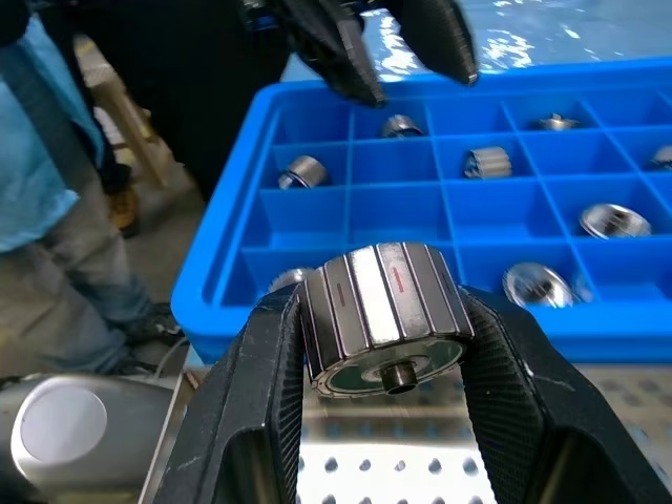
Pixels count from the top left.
Depth estimate for the metal roller at 384,318, please. (in m) Format: JSON -> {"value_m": 0.078}
How far back from the lens is the spot at 387,316? (in m) Format: JSON -> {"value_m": 0.079}
In this picture, how far from the camera is the spot at 42,348? (in m) Format: JSON -> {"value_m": 0.850}
From this vantage point, how far off is the spot at 51,213? (in m) Format: JSON -> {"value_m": 0.677}
Along the viewing direction, how far away is the spot at 83,231? (in m) Format: JSON -> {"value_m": 0.873}
Camera distance of the spot at 603,374? (in m) Format: JSON -> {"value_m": 0.161}
Looking at this photo, is the spot at 17,269 farther from the camera than the spot at 578,264? Format: JSON -> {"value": true}
